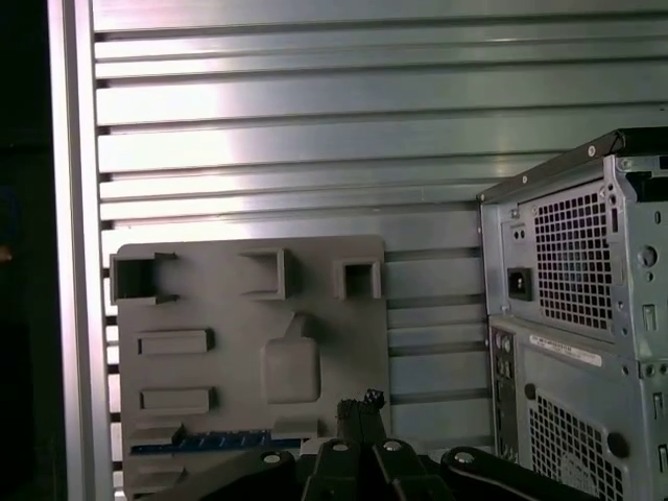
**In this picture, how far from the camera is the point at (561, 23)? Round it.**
The camera is 35 cm from the point at (561, 23).

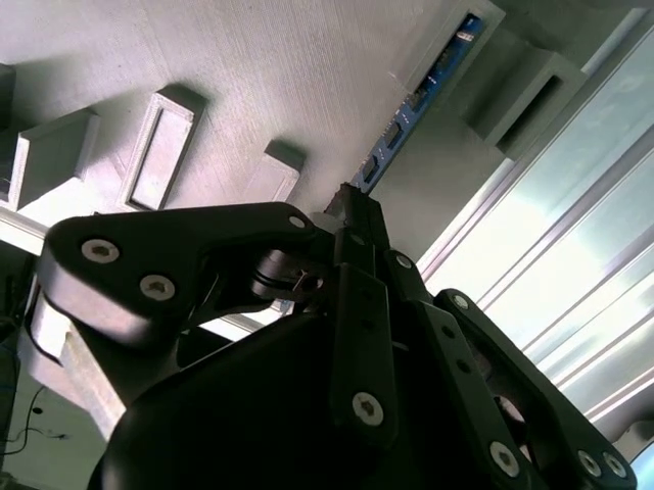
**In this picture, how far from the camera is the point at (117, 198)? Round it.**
The camera is 19 cm from the point at (117, 198).

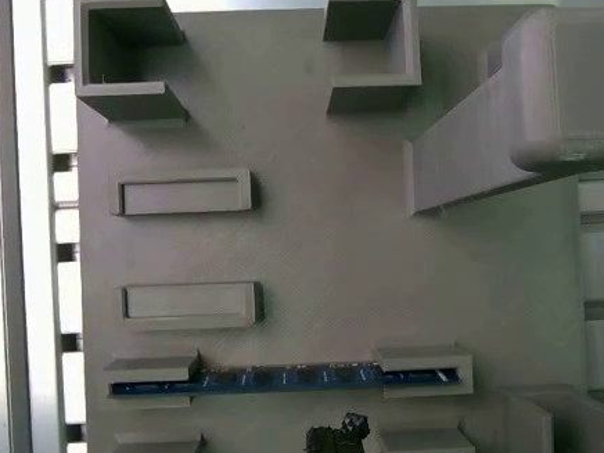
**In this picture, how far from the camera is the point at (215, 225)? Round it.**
The camera is 24 cm from the point at (215, 225).

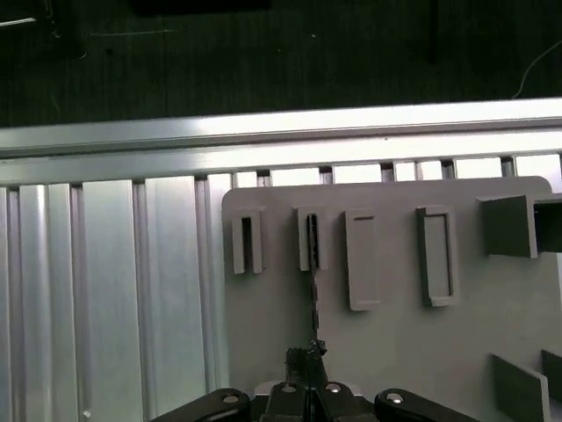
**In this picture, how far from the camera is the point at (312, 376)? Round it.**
The camera is 13 cm from the point at (312, 376).

